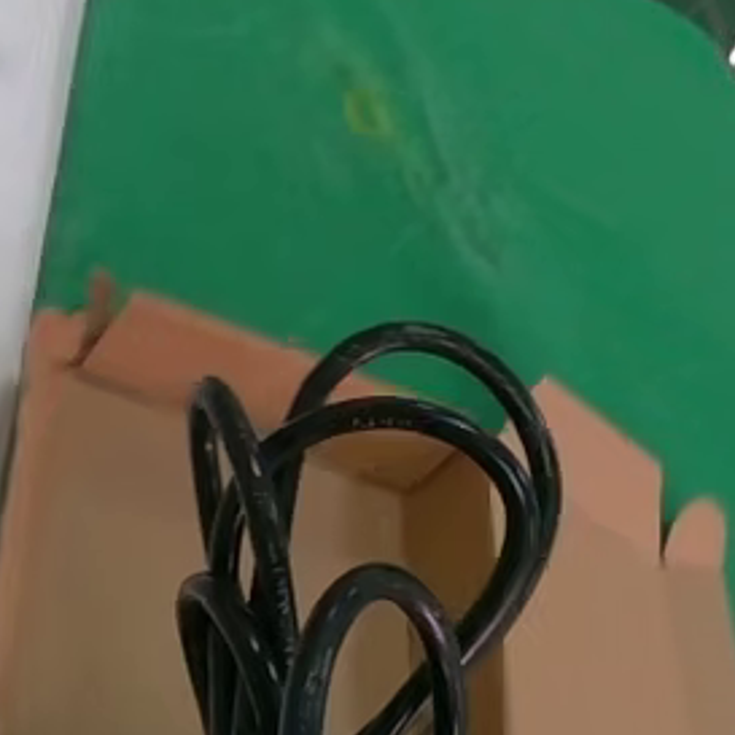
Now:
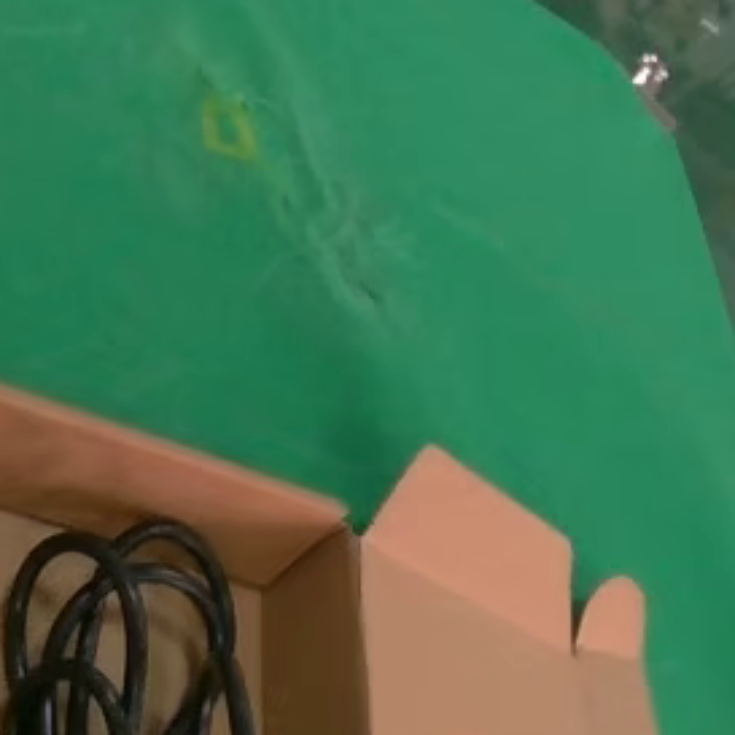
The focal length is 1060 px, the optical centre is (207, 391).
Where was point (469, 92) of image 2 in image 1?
[575, 75]
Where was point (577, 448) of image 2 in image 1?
[668, 391]
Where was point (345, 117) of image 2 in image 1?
[466, 99]
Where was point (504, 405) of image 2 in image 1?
[604, 352]
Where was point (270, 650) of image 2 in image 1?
[412, 540]
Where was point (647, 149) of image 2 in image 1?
out of view
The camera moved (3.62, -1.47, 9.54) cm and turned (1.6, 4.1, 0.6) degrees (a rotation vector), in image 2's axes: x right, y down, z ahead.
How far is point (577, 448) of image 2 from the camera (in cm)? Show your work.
In image 1: (668, 391)
Lens distortion: small
With the camera's turn undone = (668, 391) rotated by (-1.6, -4.1, -0.6) degrees = (581, 416)
Parallax in y = 416 - 448 = -32 px
Pixels from centre = 416 - 391 = 25 px
Depth = (focal length · move down - pixels from centre · move ahead) / parallax = (1060 · (-1.47) - 25 · 9.54) / (-32) = (-1558.2 - 238.5) / (-32) = -1796.7 / (-32) = 56.1 cm
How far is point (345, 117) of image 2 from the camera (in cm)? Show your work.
In image 1: (466, 99)
Lens distortion: small
With the camera's turn undone = (466, 99) rotated by (-1.6, -4.1, -0.6) degrees = (382, 132)
Parallax in x = 382 - 345 = 37 px
Pixels from centre = 382 - 207 = 175 px
Depth = (focal length · move right - pixels from centre · move ahead) / parallax = (1060 · 3.62 - 175 · 9.54) / 37 = (3837.2 - 1669.5) / 37 = 2167.7 / 37 = 58.6 cm
